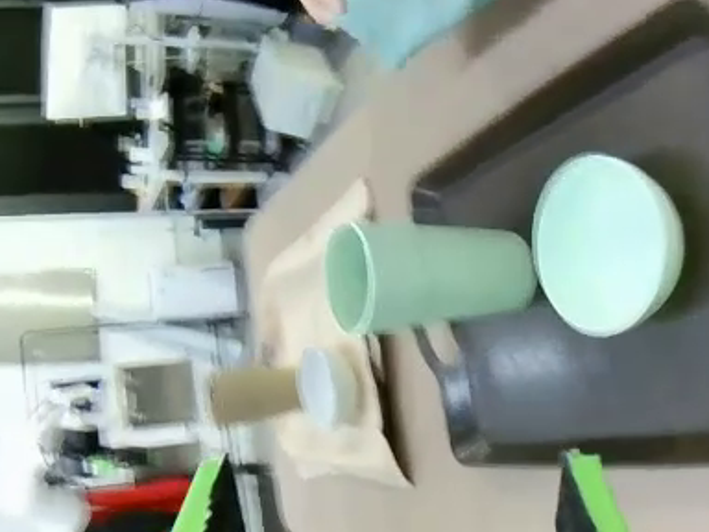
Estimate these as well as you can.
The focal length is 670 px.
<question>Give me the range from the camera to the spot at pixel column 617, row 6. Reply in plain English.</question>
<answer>450 millimetres.</answer>
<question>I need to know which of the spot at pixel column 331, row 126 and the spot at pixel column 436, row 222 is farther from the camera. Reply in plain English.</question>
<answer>The spot at pixel column 331, row 126, it's more distant.</answer>
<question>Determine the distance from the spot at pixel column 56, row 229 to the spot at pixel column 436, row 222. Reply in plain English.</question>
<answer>4232 millimetres or so.</answer>
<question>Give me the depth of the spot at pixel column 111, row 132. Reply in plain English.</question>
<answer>Somewhere near 4573 millimetres.</answer>
